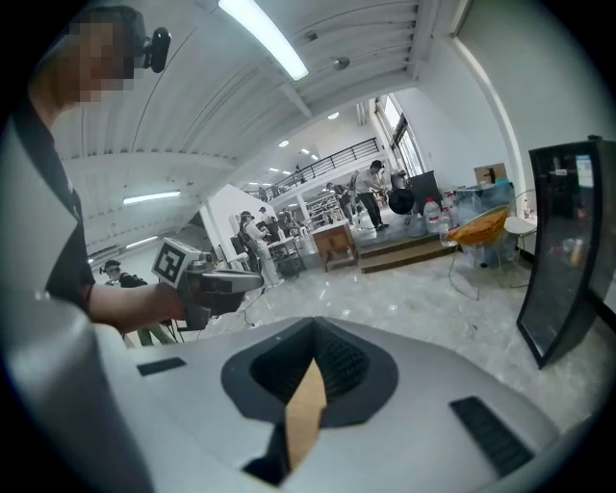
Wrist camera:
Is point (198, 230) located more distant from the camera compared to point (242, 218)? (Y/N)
Y.
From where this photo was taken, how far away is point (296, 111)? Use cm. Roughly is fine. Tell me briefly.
Looking through the camera, point (296, 111) is about 201 centimeters away.
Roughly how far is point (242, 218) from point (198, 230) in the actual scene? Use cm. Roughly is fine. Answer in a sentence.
The segment joining point (242, 218) and point (198, 230) has a length of 402 centimeters.
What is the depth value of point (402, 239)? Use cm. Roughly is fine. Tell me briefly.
Judging by eye, point (402, 239) is 215 centimeters from the camera.
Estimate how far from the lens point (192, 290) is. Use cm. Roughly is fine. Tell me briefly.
The camera depth at point (192, 290) is 18 centimeters.
